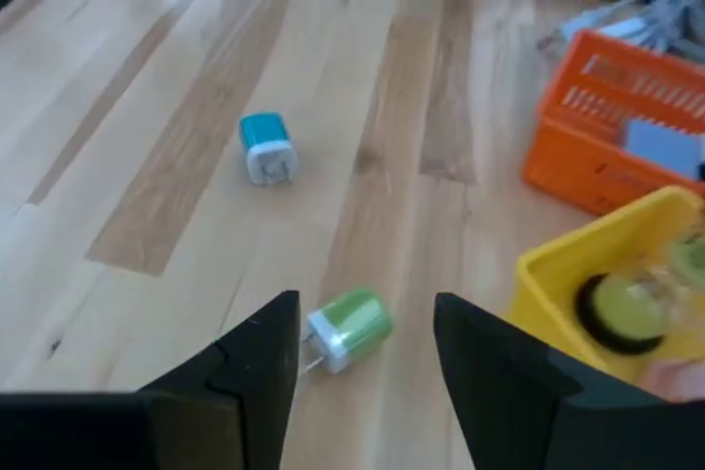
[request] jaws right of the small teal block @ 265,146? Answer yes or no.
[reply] yes
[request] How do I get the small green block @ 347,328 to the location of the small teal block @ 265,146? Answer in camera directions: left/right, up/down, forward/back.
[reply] left 0.046 metres, up 0.095 metres, forward 0.056 metres
